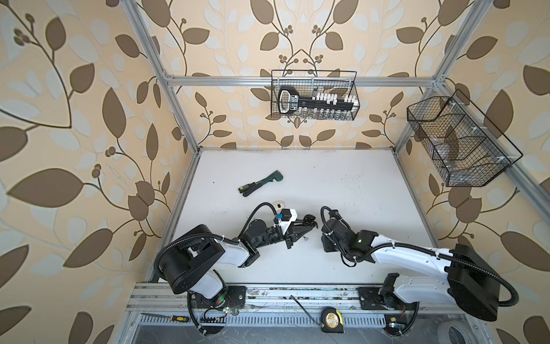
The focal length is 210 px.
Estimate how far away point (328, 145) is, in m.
1.242
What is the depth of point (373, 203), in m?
1.002
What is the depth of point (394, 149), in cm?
124.0
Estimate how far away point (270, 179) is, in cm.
107.7
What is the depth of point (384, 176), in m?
1.103
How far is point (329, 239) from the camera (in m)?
0.657
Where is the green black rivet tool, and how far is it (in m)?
(277, 176), 1.086 m
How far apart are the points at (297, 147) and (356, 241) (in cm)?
74.3
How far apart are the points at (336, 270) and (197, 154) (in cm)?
95.6
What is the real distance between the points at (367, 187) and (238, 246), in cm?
72.1
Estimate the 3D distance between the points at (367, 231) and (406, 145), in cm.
79.6
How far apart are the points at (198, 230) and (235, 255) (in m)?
0.141
